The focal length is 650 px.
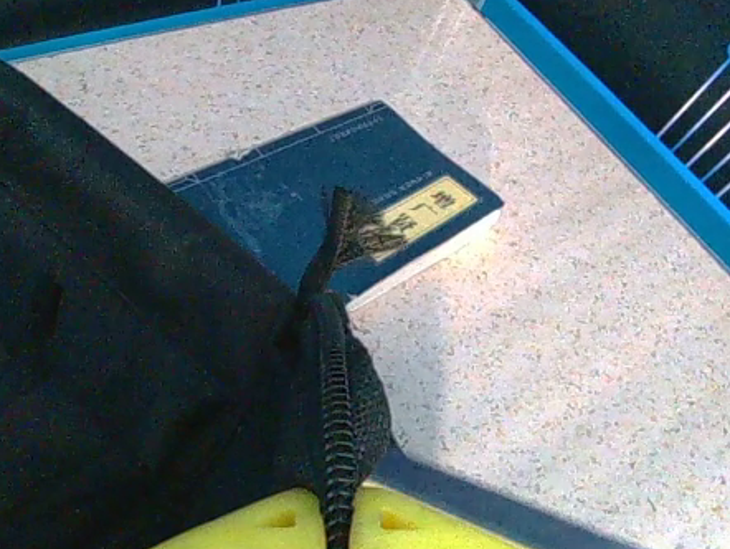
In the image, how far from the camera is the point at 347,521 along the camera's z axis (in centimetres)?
7.7

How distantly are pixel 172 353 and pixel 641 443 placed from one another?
290mm

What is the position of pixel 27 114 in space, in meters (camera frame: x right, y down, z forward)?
(-0.151, -0.071, 0.279)

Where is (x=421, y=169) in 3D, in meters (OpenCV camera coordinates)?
(0.039, -0.073, 0.451)

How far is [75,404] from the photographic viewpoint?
0.26 meters

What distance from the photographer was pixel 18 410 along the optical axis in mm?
252

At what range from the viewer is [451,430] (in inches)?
14.45

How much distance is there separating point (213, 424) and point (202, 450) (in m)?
0.01

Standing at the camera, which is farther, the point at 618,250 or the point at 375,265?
the point at 618,250

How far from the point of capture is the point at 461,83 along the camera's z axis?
543mm

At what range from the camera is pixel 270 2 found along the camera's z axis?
1.774 feet

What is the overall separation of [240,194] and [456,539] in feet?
1.15

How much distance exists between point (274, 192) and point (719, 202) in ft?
1.29

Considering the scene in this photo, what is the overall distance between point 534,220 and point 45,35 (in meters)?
0.38

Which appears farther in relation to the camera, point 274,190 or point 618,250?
point 618,250

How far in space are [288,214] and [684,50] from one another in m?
0.38

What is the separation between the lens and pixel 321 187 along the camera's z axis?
422mm

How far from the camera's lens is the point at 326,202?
412 millimetres

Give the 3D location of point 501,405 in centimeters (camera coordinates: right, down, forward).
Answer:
(8.1, 7.8, 38.5)

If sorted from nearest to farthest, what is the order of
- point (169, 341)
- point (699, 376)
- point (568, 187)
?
point (169, 341), point (699, 376), point (568, 187)

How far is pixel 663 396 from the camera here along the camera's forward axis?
16.74 inches

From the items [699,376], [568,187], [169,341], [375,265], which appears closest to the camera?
[169,341]
